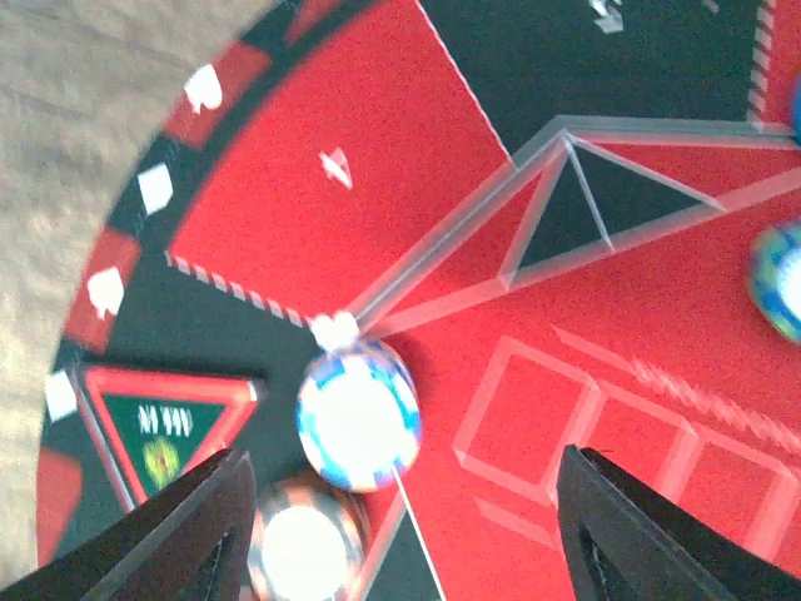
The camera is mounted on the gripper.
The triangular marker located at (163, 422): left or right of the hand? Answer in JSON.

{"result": "left"}

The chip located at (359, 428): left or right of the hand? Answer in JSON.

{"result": "left"}

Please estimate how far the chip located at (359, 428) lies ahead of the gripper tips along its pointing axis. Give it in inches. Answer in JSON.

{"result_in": 2.1}

